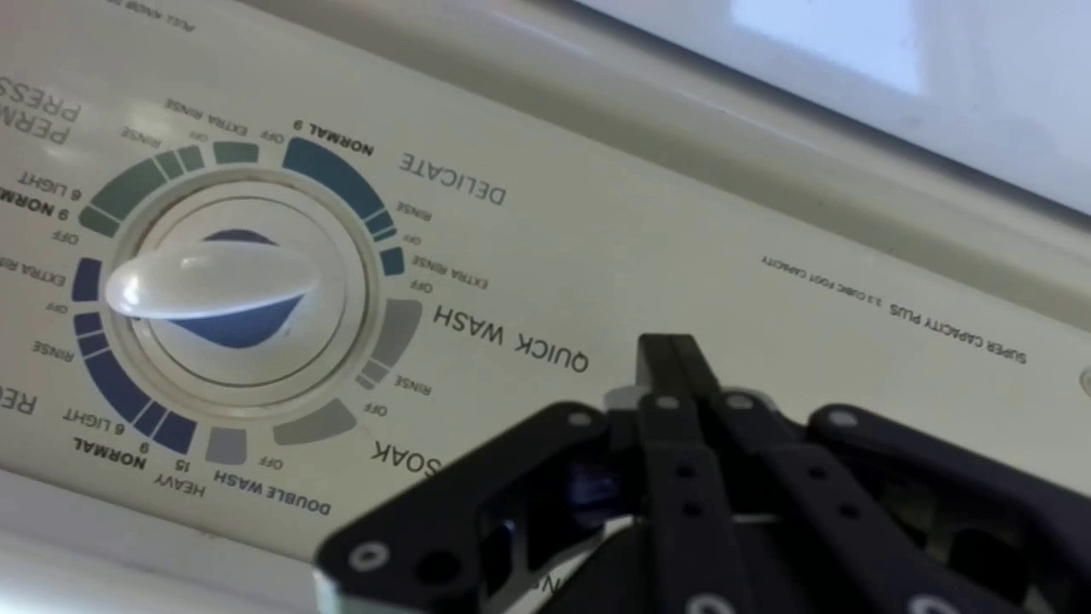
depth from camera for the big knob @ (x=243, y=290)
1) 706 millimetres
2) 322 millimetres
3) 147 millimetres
3)
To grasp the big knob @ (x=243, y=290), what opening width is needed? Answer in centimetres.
1.8 centimetres.
